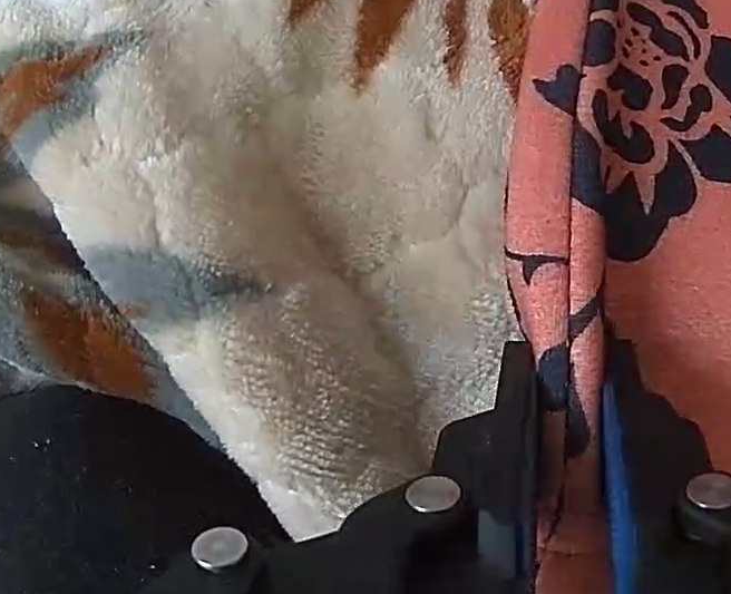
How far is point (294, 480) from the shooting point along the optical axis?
114 mm

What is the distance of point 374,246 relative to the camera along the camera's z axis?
0.12 m

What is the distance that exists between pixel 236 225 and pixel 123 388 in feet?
0.13

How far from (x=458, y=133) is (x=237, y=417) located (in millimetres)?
66

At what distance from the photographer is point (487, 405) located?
12.0cm

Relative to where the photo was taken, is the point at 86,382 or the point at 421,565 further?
the point at 86,382

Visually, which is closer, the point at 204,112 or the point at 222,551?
the point at 222,551

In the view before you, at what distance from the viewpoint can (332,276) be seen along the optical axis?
121mm

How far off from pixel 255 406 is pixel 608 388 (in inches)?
2.25

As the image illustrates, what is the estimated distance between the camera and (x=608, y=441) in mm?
91

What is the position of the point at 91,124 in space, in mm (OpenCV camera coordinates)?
(-53, -29, 119)

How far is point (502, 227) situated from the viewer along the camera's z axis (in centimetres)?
12.5

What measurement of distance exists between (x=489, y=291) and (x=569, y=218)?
0.066 ft

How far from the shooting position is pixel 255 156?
12.2cm

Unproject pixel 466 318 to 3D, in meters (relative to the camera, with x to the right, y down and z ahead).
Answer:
(0.018, 0.004, 0.122)

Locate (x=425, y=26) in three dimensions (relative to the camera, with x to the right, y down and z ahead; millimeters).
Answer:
(10, -54, 130)

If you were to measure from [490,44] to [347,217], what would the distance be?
0.152ft

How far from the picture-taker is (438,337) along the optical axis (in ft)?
0.40

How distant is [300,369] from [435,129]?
0.168ft

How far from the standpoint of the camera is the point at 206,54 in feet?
0.41

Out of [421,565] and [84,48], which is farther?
[84,48]
